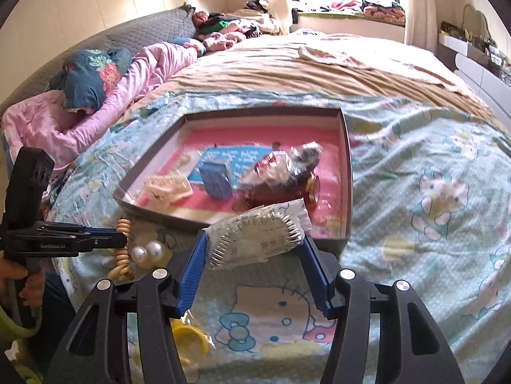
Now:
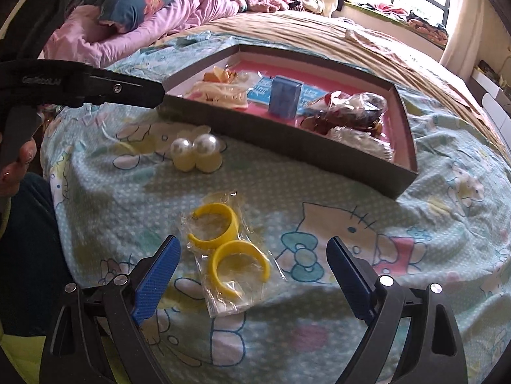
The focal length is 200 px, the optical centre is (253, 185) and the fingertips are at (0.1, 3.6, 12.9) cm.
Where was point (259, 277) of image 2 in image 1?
[201, 351]
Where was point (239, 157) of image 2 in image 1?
[185, 251]
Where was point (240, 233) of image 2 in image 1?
[184, 321]
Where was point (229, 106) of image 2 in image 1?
[175, 199]
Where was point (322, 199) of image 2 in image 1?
[253, 280]
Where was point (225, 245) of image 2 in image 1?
[176, 329]
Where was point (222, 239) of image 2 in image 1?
[174, 324]
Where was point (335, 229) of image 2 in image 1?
[265, 305]
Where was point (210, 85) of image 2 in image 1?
[153, 182]
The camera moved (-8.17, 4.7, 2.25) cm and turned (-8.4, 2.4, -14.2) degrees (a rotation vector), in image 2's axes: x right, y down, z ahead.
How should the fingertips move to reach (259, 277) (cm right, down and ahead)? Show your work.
In image 1: (201, 351)
Lens distortion: too large to triangulate
Depth ≈ 11.2 cm
Right of the camera ≈ 0.4 cm
Down from the camera ≈ 5.6 cm
From the fingertips = (right, down, depth) − fingertips = (0.4, 5.6, 11.2) − (0.1, 3.6, 12.9) = (0.3, 2.0, -1.7) cm
Between the fingers? maybe
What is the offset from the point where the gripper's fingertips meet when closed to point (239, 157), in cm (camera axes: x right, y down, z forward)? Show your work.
In image 1: (185, 251)
Lens distortion: too large to triangulate
Depth ≈ 18.1 cm
Right of the camera = (x − centre x) × depth / focal length = (239 − 253) × 18.1 / 200 = -1.3 cm
Down from the camera = (y − centre y) × depth / focal length = (157 − 185) × 18.1 / 200 = -2.5 cm
From the fingertips = (right, down, depth) − fingertips = (-1.3, -2.5, 18.1) − (0.1, 3.6, 12.9) = (-1.4, -6.1, 5.2) cm
Between the fingers? no
